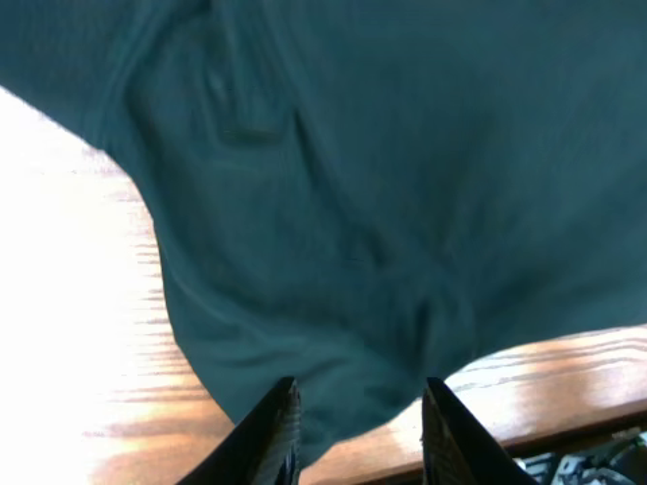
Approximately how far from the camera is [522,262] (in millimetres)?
330

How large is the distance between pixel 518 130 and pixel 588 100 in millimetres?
61

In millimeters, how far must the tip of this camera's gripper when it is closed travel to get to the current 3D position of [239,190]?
172

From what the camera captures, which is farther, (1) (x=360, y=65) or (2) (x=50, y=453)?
(2) (x=50, y=453)

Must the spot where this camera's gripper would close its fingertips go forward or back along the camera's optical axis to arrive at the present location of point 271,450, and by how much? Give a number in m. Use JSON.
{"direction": "back", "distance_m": 0.026}

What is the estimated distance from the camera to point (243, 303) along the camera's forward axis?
261 millimetres

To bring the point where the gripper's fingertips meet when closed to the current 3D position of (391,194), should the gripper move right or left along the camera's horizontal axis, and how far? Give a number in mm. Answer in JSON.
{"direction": "right", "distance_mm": 35}

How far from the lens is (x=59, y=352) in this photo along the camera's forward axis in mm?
254

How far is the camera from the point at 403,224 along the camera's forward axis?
0.284 m

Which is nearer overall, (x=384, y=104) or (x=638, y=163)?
(x=384, y=104)

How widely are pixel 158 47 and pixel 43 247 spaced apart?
11.4cm

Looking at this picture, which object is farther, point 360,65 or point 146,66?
point 360,65

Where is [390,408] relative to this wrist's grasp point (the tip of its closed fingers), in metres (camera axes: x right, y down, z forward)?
(0.044, 0.095, 0.240)

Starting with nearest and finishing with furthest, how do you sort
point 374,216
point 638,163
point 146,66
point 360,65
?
point 146,66 → point 360,65 → point 374,216 → point 638,163

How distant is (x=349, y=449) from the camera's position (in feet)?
1.165

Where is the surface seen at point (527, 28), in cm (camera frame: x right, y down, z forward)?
(12.5, -13.1, 25.5)

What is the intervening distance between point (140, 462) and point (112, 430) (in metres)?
0.035

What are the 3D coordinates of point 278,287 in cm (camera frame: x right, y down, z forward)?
(-2.7, 2.7, 27.0)

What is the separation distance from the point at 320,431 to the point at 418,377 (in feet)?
0.278

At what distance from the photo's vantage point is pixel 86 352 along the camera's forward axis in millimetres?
259

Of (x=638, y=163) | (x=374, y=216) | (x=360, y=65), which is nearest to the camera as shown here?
(x=360, y=65)

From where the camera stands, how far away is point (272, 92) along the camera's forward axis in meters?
0.230

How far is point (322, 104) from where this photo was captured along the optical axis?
0.239 metres

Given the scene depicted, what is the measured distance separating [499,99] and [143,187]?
0.706 feet

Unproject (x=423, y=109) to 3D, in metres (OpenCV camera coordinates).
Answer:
(0.060, -0.079, 0.257)

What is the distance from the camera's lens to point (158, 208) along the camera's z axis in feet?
0.765

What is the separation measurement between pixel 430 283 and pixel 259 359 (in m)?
0.129
